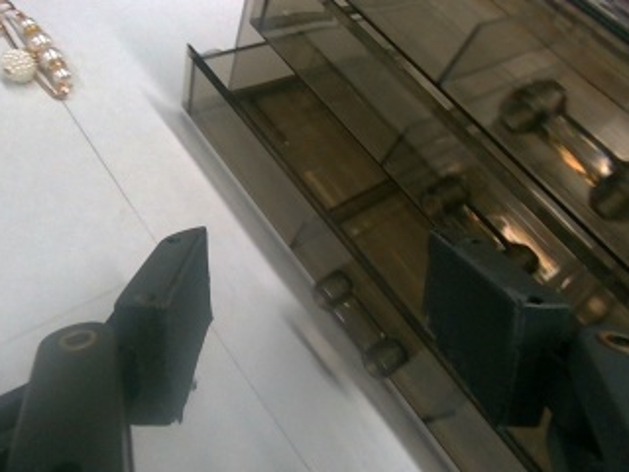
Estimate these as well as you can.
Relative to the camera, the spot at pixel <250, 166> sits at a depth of 15.3 cm.
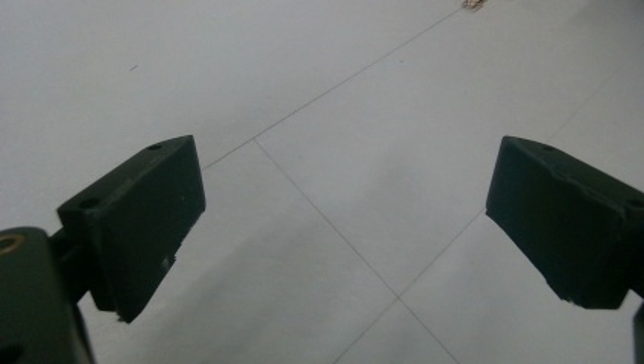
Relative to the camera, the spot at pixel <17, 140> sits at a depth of 14.2 cm.
